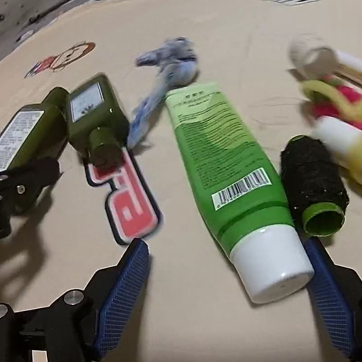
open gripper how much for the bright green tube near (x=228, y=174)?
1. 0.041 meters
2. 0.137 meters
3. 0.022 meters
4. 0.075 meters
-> 1. 0.041 meters
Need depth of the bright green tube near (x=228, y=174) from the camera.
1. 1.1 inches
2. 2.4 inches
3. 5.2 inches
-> 3. 5.2 inches
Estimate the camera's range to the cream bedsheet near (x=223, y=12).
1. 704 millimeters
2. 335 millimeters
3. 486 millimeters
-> 2. 335 millimeters
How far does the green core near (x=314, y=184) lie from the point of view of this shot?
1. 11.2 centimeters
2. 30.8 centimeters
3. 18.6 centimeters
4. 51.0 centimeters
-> 1. 11.2 centimeters
